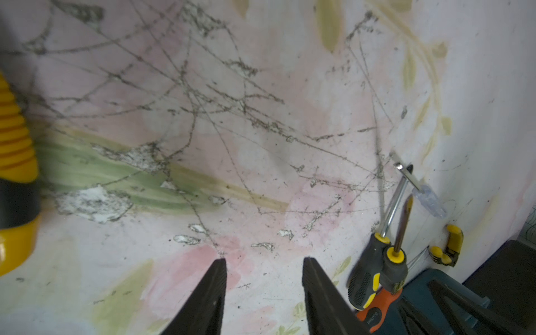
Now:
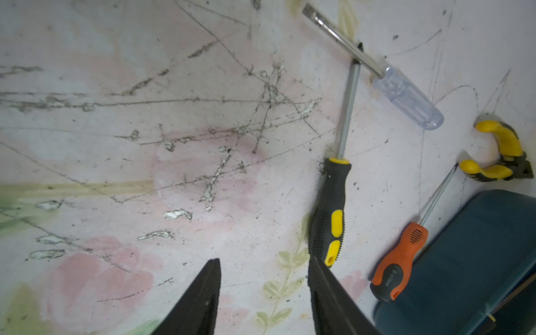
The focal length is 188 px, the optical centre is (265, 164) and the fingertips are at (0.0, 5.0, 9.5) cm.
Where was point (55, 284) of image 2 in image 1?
[172, 268]
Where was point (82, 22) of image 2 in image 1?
[324, 84]
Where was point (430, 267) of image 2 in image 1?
[394, 317]
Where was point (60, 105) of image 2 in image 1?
[276, 131]
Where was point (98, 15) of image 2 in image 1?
[334, 84]
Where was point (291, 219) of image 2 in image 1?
[339, 257]
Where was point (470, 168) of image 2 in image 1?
[437, 252]
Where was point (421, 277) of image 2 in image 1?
[388, 324]
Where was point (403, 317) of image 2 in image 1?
out of view
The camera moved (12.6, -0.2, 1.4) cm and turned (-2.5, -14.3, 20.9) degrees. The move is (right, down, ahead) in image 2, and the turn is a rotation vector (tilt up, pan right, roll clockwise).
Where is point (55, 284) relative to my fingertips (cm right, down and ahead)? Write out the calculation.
Same point in image 1: (172, 268)
Lens distortion: small
With the camera's turn undone = (172, 268) rotated by (2.5, 14.3, -20.9) degrees = (262, 268)
Disparity in x = 262 − 55 = 207 px
Pixels from centre = 262 − 265 = -3 px
Depth = (focal length × move right − pixels from centre × move ahead) ÷ disparity = (188 × 12.6 − (-3) × 1.4) ÷ 207 = (2368.8 − (-4.2)) ÷ 207 = 2373 ÷ 207 = 11.5 cm
Right of the camera ≈ -12.9 cm
Down from the camera ≈ 7.0 cm
From the fingertips = (right, down, depth) − fingertips = (-12.9, 7.0, 11.5) − (0.0, 5.0, 9.5) = (-12.9, 2.0, 2.0) cm
If I closed now, would that point be between the fingertips? no
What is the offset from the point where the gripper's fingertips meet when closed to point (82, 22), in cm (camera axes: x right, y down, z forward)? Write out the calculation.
Same point in image 1: (324, 84)
Lens distortion: small
With the camera's turn undone = (324, 84) rotated by (2.5, 14.3, -20.9) degrees = (342, 39)
Disparity in x = 342 − 82 = 260 px
Pixels from centre = 342 − 265 = 77 px
Depth = (focal length × move right − pixels from centre × move ahead) ÷ disparity = (188 × 12.6 − 77 × 1.4) ÷ 260 = (2368.8 − 107.8) ÷ 260 = 2261 ÷ 260 = 8.7 cm
Right of the camera ≈ -8.5 cm
Down from the camera ≈ -6.2 cm
From the fingertips = (right, down, depth) − fingertips = (-8.5, -6.2, 8.7) − (0.0, 5.0, 9.5) = (-8.5, -11.2, -0.8) cm
If I closed now, would that point be between the fingertips? no
